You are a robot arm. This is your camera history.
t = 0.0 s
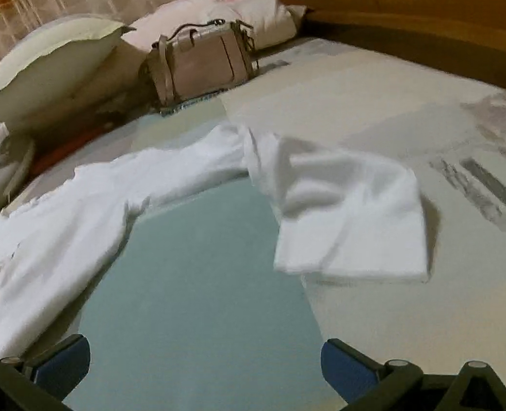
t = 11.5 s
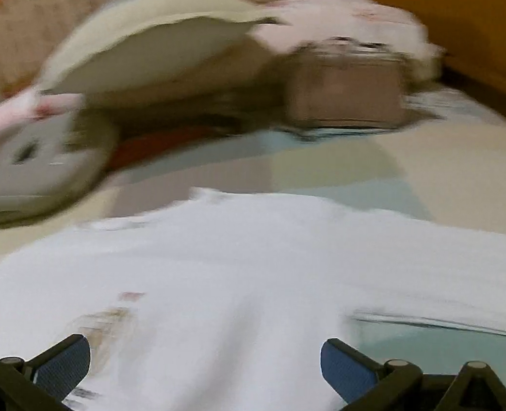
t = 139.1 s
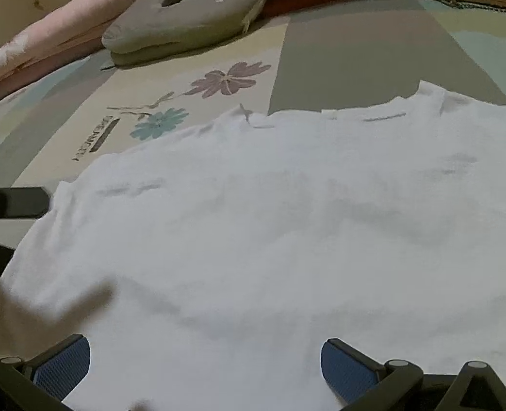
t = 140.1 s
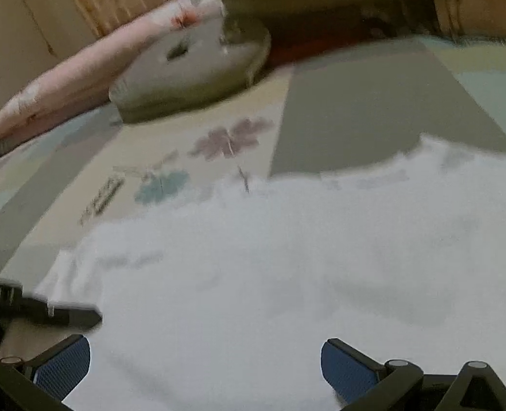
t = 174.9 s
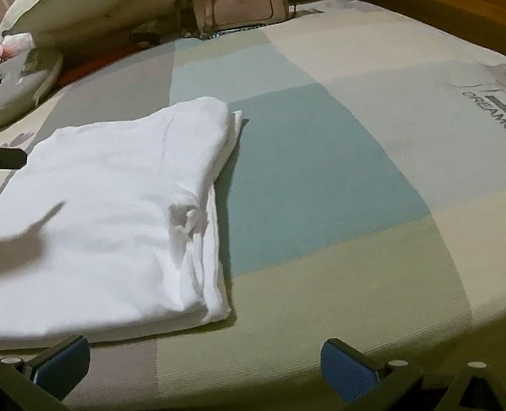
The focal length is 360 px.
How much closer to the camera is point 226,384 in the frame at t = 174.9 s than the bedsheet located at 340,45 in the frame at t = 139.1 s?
27.9 centimeters
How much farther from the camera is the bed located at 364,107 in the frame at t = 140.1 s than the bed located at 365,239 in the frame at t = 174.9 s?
19.9 centimeters
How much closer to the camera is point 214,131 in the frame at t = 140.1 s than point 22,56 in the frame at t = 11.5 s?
157.0 centimeters
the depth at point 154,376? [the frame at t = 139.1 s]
16.7 centimeters
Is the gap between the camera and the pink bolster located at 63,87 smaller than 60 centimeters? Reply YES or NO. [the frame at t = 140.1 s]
NO
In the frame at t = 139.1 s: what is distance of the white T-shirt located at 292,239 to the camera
20.7 centimeters
